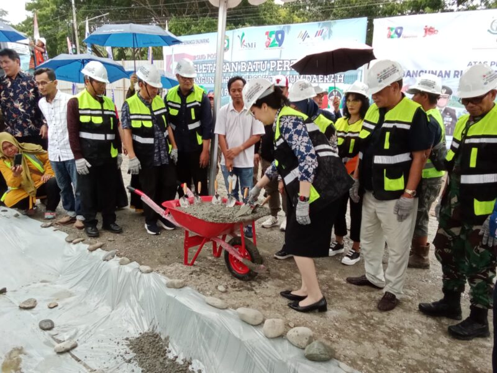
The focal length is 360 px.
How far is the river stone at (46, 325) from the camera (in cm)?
285.0
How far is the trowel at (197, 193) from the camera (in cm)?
360.5
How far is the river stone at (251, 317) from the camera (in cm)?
245.1
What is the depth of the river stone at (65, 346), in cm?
260.9
